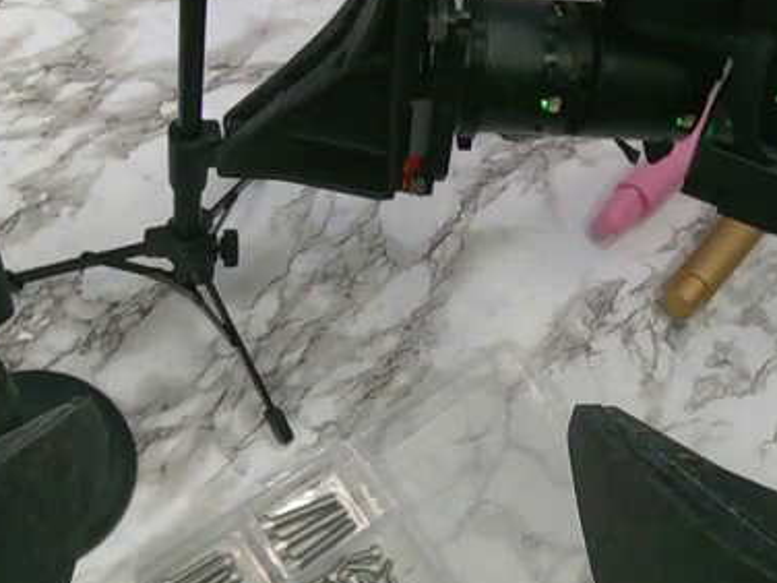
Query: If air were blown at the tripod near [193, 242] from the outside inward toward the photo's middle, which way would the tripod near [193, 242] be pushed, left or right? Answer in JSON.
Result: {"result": "right"}
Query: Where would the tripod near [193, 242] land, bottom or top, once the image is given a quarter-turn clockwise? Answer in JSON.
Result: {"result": "top"}
